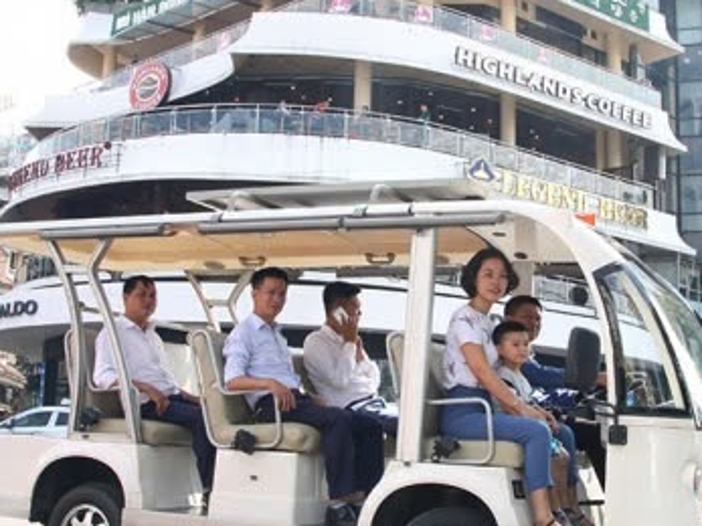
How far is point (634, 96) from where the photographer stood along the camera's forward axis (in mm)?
34807

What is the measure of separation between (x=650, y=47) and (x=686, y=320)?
108 ft

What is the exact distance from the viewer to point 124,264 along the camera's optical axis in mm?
8291

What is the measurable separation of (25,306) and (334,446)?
25528 mm

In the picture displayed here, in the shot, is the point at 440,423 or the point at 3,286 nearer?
the point at 440,423

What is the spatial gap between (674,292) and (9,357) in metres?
55.4

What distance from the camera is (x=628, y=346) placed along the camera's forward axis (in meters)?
6.02

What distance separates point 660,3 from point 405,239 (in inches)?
1445

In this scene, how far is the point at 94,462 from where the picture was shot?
24.7ft

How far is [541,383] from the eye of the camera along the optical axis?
735 centimetres

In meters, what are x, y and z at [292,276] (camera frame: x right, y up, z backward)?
(-0.40, -0.09, -8.15)

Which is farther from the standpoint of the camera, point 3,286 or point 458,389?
point 3,286

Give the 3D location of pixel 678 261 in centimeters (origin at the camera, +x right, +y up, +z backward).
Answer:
(1023, 3, -3640)

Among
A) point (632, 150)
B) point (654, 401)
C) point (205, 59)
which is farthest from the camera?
point (632, 150)

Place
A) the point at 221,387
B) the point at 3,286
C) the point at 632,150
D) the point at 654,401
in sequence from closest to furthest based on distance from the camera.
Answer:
the point at 654,401 → the point at 221,387 → the point at 632,150 → the point at 3,286

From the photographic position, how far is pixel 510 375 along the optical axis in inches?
270

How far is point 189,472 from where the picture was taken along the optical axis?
7626mm

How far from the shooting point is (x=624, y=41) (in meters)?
36.9

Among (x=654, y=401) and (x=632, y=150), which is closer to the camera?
(x=654, y=401)

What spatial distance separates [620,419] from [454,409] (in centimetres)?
95

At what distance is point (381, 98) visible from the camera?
1240 inches

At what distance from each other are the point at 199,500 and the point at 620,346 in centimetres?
303

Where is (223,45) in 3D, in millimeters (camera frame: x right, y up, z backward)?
(-3257, 5576, -30353)
